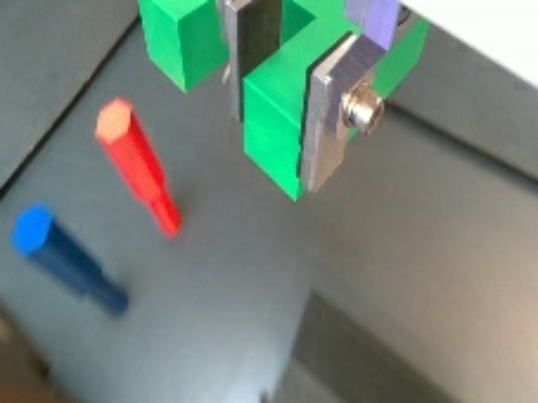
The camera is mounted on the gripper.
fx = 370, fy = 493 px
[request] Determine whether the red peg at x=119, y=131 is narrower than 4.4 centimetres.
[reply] yep
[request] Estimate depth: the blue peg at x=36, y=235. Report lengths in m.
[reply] About 0.190 metres from the camera.
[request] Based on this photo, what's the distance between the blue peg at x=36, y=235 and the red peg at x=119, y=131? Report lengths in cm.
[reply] About 5.9 centimetres apart.
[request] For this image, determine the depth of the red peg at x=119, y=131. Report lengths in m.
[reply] Estimated at 0.209 metres.
